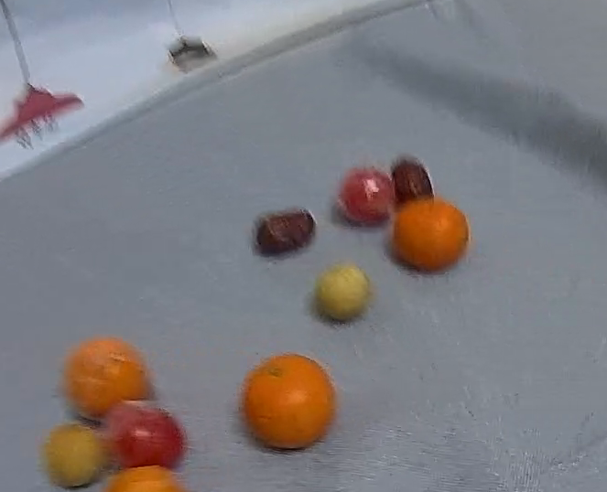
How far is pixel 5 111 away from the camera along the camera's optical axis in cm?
52.7

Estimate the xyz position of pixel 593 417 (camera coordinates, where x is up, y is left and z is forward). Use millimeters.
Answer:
(-65, -111, 241)

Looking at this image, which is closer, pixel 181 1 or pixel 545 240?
pixel 545 240

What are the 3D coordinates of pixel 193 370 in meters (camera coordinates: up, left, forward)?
(-0.054, 0.050, 0.299)

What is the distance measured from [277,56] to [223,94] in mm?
58

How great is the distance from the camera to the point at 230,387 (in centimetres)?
28.9

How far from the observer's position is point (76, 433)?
263mm

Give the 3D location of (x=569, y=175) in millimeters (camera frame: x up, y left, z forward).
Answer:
(42, -143, 356)

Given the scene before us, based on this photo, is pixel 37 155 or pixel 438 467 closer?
pixel 438 467

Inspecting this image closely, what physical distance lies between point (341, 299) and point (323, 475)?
0.083 metres

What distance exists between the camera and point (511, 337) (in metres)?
0.279

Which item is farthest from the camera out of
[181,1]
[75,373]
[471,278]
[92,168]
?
[181,1]

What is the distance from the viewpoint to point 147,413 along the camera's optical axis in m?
0.260

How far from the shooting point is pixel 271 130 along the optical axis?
1.433 feet

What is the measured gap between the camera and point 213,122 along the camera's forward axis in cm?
45.7

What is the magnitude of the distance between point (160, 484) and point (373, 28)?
0.391m

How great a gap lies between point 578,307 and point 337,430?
12.0 centimetres

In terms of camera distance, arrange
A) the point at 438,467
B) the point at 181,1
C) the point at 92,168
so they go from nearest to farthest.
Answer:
the point at 438,467 → the point at 92,168 → the point at 181,1

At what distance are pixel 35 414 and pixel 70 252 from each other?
11.2 centimetres

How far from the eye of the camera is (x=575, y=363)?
262mm

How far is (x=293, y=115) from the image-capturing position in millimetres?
447

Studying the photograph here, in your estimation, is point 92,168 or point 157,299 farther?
point 92,168

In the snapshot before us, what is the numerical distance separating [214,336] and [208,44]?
0.311m
